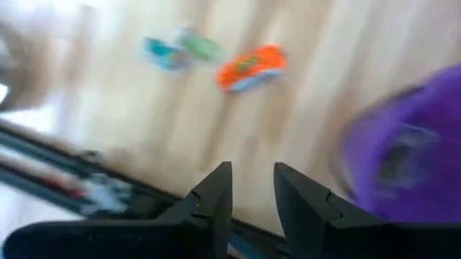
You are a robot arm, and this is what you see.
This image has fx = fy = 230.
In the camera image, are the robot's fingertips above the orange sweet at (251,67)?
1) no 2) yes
1
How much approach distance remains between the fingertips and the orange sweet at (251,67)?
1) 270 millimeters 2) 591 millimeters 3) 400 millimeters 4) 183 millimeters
4
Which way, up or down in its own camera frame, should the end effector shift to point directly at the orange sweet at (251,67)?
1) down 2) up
2
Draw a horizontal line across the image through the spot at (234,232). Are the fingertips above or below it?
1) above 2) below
1
